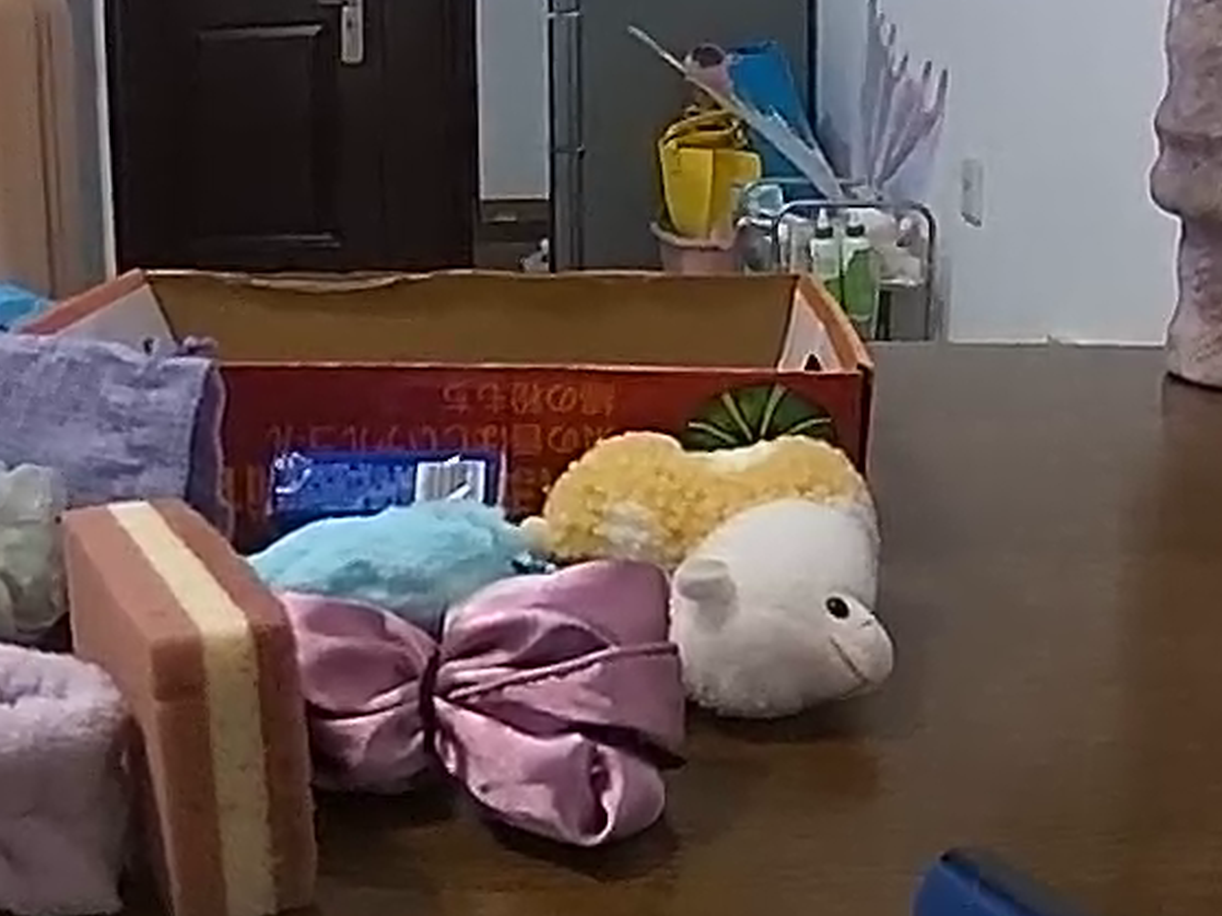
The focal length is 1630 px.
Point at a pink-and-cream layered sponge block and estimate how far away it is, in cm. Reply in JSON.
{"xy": [200, 737], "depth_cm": 32.7}
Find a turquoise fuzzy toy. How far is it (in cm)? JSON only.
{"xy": [398, 547], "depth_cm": 45.4}
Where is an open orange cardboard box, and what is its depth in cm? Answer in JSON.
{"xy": [519, 377], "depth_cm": 55.3}
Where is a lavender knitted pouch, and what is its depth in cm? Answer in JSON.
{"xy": [66, 416], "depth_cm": 52.1}
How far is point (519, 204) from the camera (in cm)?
503.7
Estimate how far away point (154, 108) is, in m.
5.021
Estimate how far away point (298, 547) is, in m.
0.473
